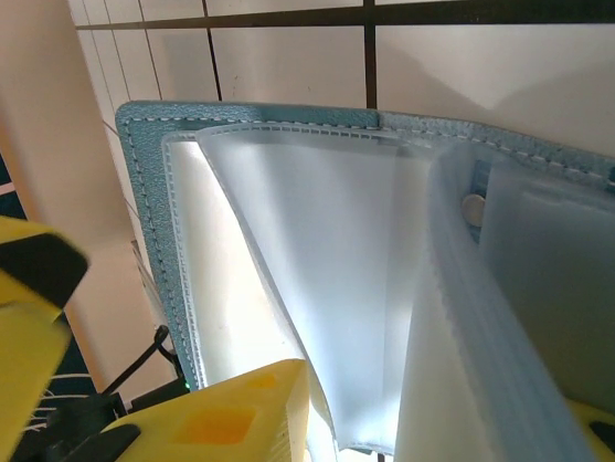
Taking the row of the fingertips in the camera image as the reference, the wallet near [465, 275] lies above it.
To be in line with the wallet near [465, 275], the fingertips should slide 0.6 inches right.
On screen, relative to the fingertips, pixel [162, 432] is lower.
